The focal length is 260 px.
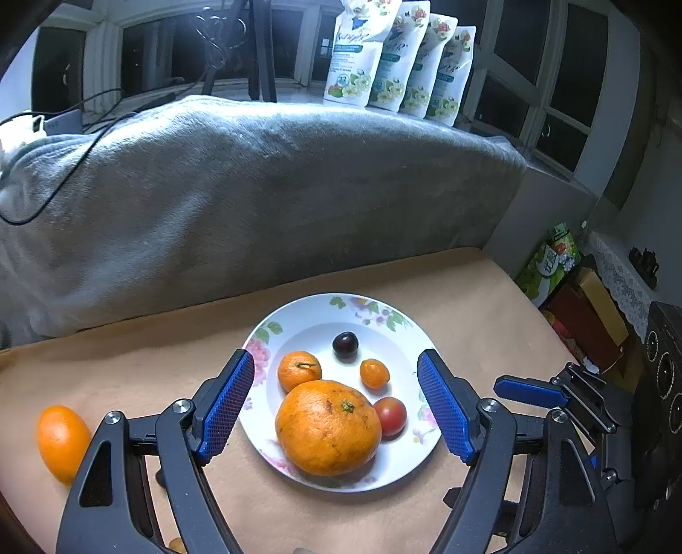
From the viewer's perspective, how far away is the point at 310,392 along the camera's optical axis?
0.515 ft

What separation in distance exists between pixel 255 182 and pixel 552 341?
436 millimetres

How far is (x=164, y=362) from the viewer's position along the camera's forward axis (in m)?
0.202

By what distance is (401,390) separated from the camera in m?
0.217

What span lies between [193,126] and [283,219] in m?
0.109

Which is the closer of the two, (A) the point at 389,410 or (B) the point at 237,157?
(B) the point at 237,157

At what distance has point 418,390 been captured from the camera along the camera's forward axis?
8.30 inches

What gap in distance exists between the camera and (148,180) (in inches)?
5.64

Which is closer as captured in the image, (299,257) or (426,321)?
(299,257)

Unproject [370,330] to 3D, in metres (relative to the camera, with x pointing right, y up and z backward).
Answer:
(0.033, -0.046, -0.250)

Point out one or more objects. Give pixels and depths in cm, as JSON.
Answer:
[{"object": "dark grape", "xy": [345, 344], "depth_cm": 23.1}, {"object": "kumquat", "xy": [374, 374], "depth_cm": 21.3}, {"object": "white floral plate", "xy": [384, 473], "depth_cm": 15.0}, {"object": "red tomato", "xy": [390, 416], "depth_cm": 18.0}, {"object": "grey blanket-covered sofa", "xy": [256, 192], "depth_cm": 18.5}, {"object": "small mandarin", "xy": [299, 370], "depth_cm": 19.5}]

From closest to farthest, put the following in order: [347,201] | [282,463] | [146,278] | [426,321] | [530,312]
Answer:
[282,463]
[146,278]
[347,201]
[426,321]
[530,312]

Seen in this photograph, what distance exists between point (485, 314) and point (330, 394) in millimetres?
257

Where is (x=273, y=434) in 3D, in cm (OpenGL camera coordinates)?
(-4.6, -11.1, -16.5)

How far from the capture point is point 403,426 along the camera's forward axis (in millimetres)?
189

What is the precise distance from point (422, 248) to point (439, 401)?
28.6 centimetres

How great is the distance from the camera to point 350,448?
0.131 meters

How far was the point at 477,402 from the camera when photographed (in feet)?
0.242
